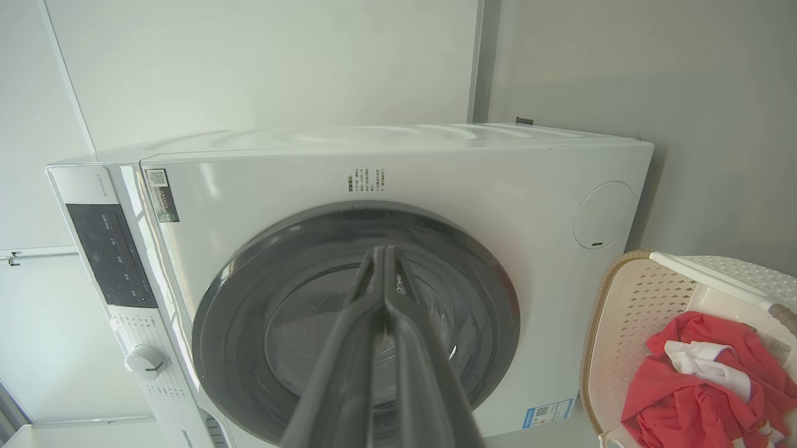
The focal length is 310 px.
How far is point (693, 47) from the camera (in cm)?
38.8
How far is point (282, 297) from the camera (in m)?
0.447
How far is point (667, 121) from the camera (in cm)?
43.7
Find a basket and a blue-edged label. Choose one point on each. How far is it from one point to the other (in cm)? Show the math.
Basket: pixel (657, 285), depth ≈ 40.2 cm
Blue-edged label: pixel (551, 412), depth ≈ 64.1 cm
Offset in the image plane ≈ 29.9 cm
Depth offset = 64.1 − 40.2 = 23.9 cm
Straight-line distance = √(offset in the image plane² + depth offset²) = √(29.9² + 23.9²) = 38.3 cm
